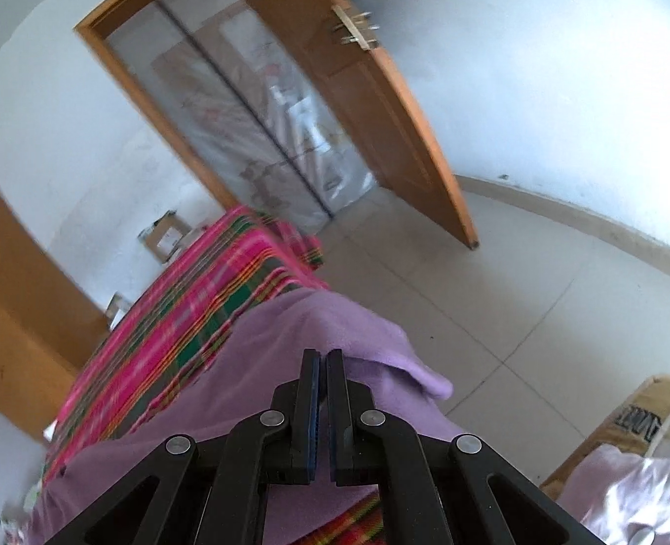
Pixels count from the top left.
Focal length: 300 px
Which one is more distant from the lens: the spot at 180,290 or the spot at 335,157?
The spot at 335,157.

I'm wondering how far the spot at 568,165 is from the spot at 335,157.
Roughly 1415mm.

How far does the camera sit from the spot at 387,194?
Roughly 1853mm.

From the viewpoint of this shot, is the spot at 480,448 under 30mm away? (yes/no)
No.

Looking at this photo, is the spot at 568,165 or the spot at 533,217 farther from where the picture was taken?
The spot at 533,217.

Along the viewing direction, how far away is the spot at 524,163?
Roughly 954mm.

